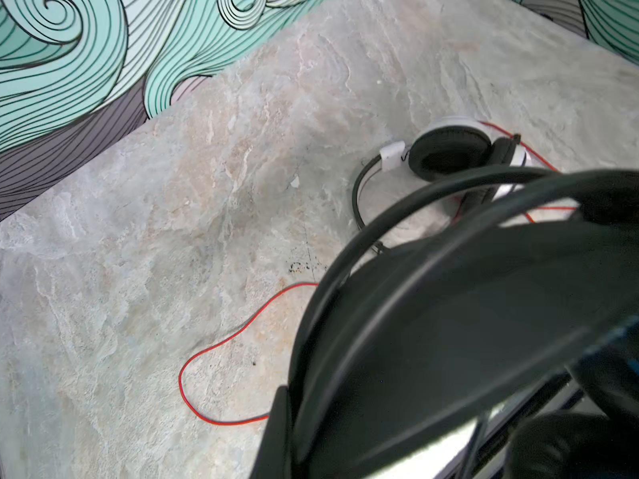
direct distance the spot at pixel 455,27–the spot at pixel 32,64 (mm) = 741
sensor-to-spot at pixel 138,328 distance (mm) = 380
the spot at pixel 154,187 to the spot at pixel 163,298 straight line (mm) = 197
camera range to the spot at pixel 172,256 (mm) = 418
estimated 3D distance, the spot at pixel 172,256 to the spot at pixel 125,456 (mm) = 258
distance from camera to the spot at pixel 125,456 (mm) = 324
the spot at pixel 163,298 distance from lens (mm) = 395
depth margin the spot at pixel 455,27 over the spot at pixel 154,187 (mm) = 98
